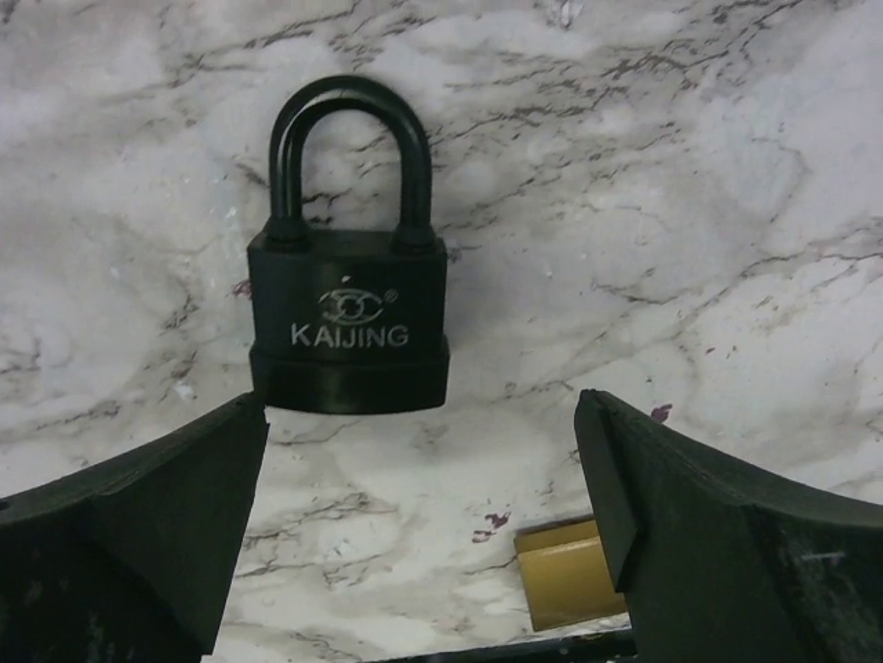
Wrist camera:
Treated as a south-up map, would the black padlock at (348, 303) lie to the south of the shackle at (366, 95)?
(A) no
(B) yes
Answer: A
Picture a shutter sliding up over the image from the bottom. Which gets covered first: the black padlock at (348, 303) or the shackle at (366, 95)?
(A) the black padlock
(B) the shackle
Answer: A
